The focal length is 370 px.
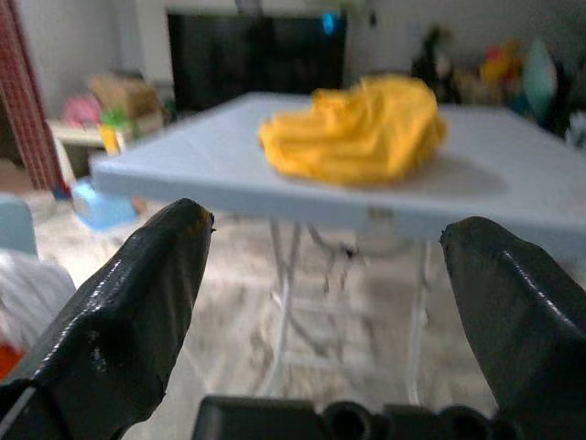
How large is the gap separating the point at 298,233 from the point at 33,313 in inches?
24.20

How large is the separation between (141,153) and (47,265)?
0.694ft

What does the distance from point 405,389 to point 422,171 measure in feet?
2.701

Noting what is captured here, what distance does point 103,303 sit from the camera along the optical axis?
6.0cm

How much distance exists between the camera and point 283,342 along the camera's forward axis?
3.291ft

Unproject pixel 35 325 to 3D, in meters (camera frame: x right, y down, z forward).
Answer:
(-0.337, 0.140, 0.490)

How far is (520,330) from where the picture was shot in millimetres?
69

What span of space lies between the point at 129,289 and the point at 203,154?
536 millimetres

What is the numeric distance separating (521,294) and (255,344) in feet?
4.130

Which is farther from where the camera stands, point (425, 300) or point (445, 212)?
point (425, 300)

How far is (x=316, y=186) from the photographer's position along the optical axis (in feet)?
1.521

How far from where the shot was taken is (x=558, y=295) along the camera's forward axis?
0.064 metres

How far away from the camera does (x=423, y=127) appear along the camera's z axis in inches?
18.48

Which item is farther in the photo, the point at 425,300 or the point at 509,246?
the point at 425,300

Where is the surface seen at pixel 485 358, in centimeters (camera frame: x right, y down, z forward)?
(4.2, 3.1, 8.1)

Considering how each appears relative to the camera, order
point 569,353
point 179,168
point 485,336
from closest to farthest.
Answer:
point 569,353, point 485,336, point 179,168

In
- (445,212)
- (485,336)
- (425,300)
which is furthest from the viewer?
(425,300)

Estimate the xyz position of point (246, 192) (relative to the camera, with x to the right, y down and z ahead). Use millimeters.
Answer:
(-58, -32, 471)

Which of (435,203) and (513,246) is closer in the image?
(513,246)

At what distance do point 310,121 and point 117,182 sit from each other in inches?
11.05

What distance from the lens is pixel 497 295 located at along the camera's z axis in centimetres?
7.5

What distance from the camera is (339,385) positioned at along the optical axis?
1.113 meters

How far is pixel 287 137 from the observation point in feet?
1.733
